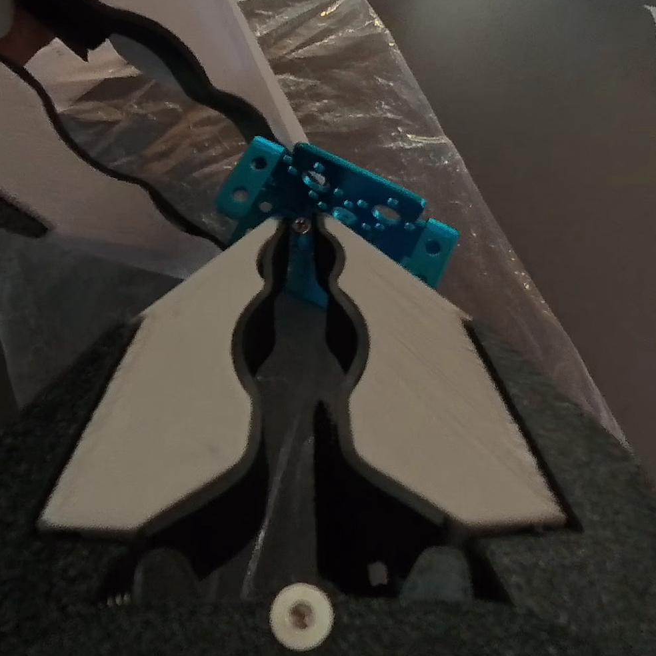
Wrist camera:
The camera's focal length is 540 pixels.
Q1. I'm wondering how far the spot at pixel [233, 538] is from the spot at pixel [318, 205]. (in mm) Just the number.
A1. 90

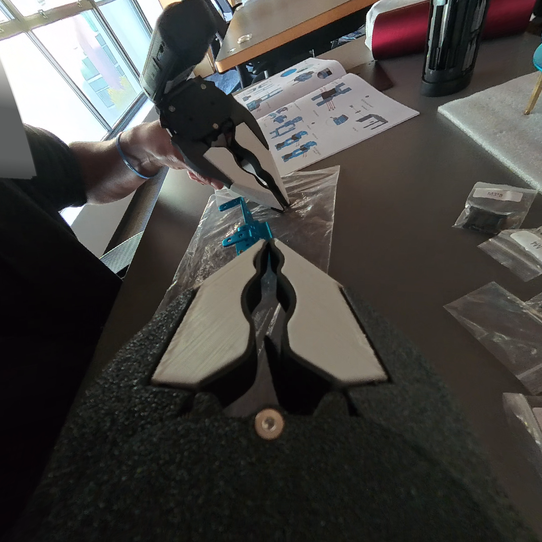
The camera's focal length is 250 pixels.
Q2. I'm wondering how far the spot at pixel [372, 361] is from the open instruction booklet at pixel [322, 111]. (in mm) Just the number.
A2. 432

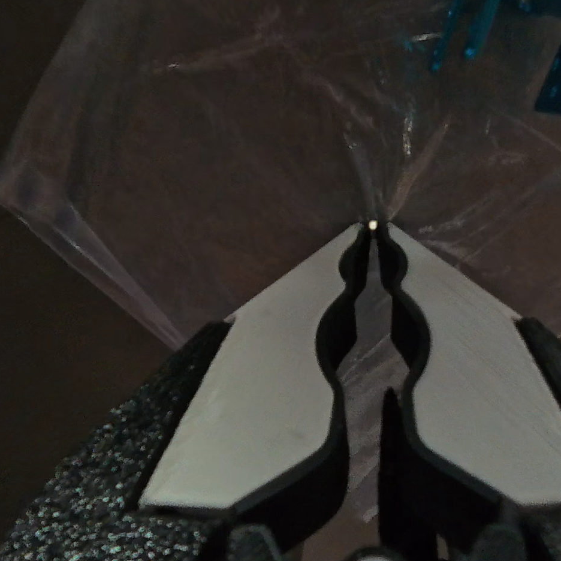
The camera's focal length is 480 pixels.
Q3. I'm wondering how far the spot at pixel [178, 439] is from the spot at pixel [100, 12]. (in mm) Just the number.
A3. 127

